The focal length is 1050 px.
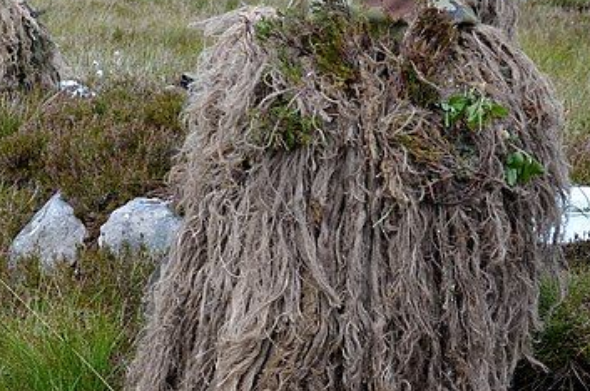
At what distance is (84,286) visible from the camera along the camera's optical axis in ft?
14.8

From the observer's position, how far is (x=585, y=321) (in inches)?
155

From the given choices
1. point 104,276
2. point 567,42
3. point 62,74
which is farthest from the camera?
point 567,42

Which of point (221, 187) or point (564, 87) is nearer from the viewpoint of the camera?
point (221, 187)

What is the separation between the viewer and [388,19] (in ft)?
10.4

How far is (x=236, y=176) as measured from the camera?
3.04m

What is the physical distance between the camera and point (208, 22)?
11.2 ft

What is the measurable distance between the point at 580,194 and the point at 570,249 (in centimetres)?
56

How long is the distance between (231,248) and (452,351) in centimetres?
69

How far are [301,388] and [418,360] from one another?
1.15 ft

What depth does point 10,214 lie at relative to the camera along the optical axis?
533 centimetres

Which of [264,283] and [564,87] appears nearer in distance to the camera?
[264,283]

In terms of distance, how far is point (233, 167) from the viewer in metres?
3.02

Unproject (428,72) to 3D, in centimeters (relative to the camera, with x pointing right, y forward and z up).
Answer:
(38, 309, 36)

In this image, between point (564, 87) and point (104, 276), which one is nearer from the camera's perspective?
point (104, 276)

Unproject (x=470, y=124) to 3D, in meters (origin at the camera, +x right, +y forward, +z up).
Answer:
(0.49, 2.99, 0.20)

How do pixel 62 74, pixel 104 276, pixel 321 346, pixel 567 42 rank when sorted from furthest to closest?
pixel 567 42 > pixel 62 74 > pixel 104 276 > pixel 321 346

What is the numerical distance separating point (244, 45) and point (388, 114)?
0.50 meters

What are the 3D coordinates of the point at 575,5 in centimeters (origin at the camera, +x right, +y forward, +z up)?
(327, 1262, 223)

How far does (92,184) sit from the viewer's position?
5.47 m

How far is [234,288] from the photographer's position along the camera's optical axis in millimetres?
2948

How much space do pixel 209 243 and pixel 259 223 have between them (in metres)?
0.19

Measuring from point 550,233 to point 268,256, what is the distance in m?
1.10
